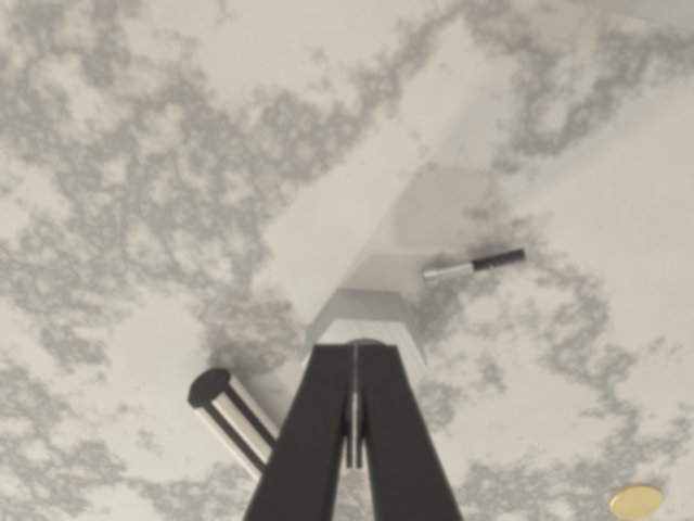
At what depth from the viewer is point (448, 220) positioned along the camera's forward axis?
0.509ft

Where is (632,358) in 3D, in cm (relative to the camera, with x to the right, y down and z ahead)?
(11.2, 3.8, 17.9)

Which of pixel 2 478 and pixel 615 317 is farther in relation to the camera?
pixel 2 478

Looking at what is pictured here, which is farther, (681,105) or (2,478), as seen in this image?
(2,478)

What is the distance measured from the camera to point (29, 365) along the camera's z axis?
7.34 inches

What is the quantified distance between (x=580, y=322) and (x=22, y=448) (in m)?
0.246

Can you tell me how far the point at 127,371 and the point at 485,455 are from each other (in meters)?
0.158

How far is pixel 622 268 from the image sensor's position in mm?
162

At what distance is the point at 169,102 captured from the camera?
140mm

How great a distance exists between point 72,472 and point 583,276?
9.40 inches

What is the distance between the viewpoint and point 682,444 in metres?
0.199

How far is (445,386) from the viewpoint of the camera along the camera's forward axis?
7.38 inches

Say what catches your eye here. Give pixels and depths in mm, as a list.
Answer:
- nut (369, 321): 150 mm
- screwdriver (233, 418): 173 mm
- bolt (471, 266): 156 mm
- coin (635, 502): 213 mm

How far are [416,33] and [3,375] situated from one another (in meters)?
0.205

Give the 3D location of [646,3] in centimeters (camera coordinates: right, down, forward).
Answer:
(8.3, -7.1, 12.6)

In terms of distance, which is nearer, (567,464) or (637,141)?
(637,141)

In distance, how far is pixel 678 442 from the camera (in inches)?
7.82

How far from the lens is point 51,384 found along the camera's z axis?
0.626 ft
